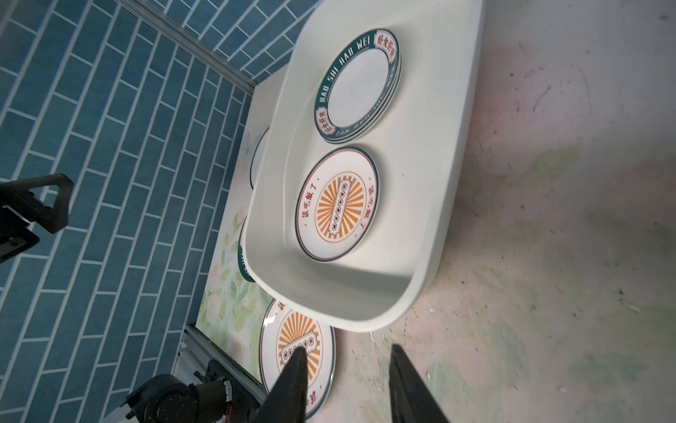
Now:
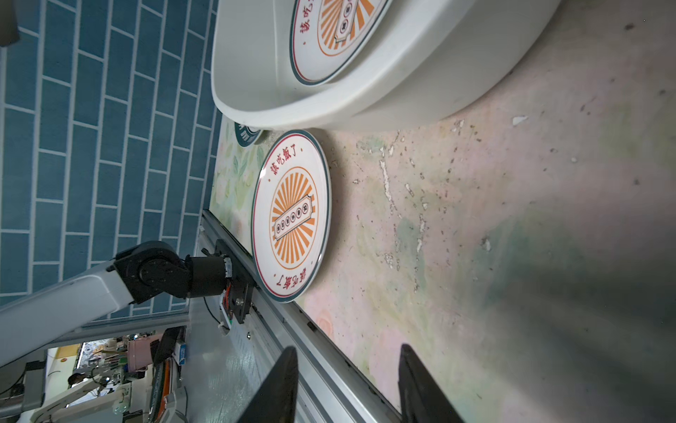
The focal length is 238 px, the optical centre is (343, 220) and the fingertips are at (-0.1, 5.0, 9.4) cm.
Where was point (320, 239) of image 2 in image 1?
[327, 368]
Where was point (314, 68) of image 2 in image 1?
[315, 246]
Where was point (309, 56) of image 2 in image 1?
[309, 235]
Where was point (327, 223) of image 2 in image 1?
[334, 359]
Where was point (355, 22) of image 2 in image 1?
[342, 228]
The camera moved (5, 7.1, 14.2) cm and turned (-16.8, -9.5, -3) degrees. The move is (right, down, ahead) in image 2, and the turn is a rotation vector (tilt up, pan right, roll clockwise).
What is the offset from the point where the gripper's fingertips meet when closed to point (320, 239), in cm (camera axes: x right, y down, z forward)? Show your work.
In image 1: (327, 368)
Lens distortion: small, but non-square pixels can throw off triangulation
Depth ≈ 22.5 cm
Right of the camera = (x − centre x) × depth ÷ focal length = (320 − 343) × 22.5 ÷ 238 = -2.2 cm
Down from the camera = (y − centre y) × depth ÷ focal length = (239 − 220) × 22.5 ÷ 238 = 1.8 cm
From the fingertips = (right, down, depth) − fingertips = (-2.2, 1.8, 22.5) − (-0.1, 5.0, 9.4) = (-2.1, -3.2, 13.1) cm
Between the fingers? no
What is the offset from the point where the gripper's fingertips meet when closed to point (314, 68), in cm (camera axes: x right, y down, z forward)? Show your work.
In image 1: (315, 246)
Lens distortion: small, but non-square pixels can throw off triangulation
Depth ≈ 23.8 cm
Right of the camera ≈ -2.9 cm
Down from the camera ≈ -14.2 cm
From the fingertips = (right, down, depth) − fingertips = (-2.9, -14.2, 23.8) − (-0.1, 5.0, 9.4) = (-2.8, -19.2, 14.4) cm
Between the fingers? no
